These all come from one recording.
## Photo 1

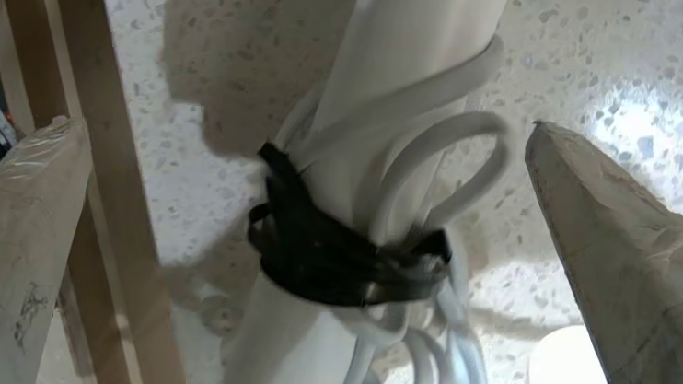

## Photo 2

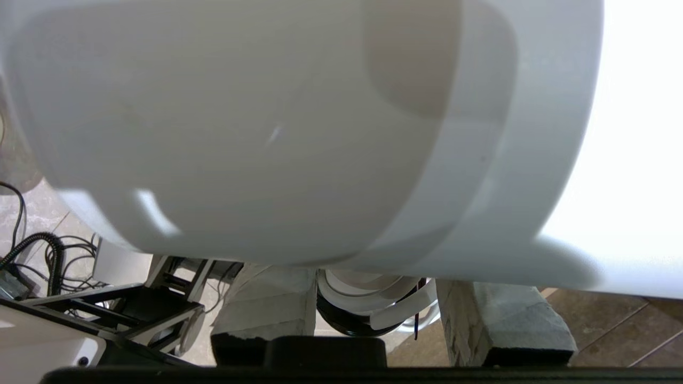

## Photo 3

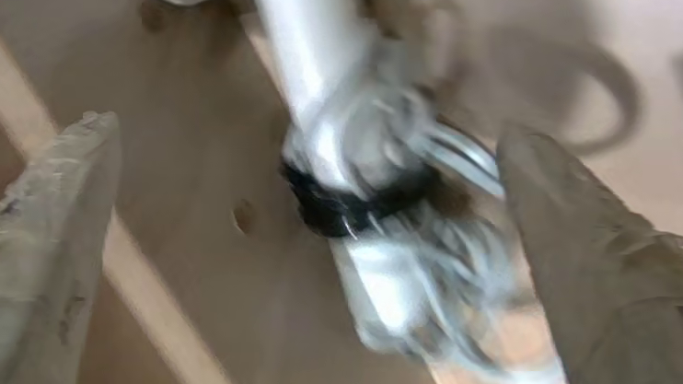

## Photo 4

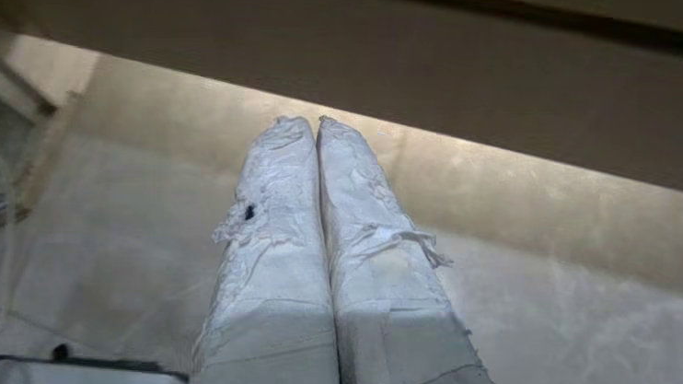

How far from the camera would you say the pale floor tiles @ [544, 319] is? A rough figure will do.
About 85 centimetres
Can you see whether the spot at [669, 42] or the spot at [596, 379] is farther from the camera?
The spot at [596, 379]
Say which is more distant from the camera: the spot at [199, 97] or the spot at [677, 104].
The spot at [199, 97]
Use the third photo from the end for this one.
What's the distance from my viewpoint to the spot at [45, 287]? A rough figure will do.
About 110 centimetres
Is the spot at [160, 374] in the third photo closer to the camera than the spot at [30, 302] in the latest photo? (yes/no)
Yes
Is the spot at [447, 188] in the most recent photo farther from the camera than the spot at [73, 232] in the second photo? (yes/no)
No
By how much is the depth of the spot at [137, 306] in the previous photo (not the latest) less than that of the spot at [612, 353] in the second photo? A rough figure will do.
55 centimetres
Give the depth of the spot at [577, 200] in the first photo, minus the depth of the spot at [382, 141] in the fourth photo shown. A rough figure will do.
-83 centimetres
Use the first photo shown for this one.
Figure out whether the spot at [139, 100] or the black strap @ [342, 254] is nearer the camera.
The black strap @ [342, 254]
